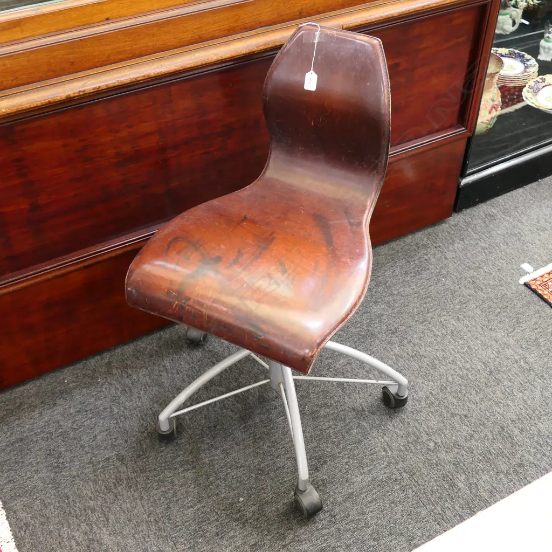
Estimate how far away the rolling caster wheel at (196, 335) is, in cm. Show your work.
Edge pixels: (185, 337), (207, 337)
Actual span: about 5.4 cm
Span in pixels = 207 - 185 = 22 px
Focal length: about 830 px
Distance = focal length * actual span / span in pixels = 830 * 5.4 / 22 = 203.7 cm
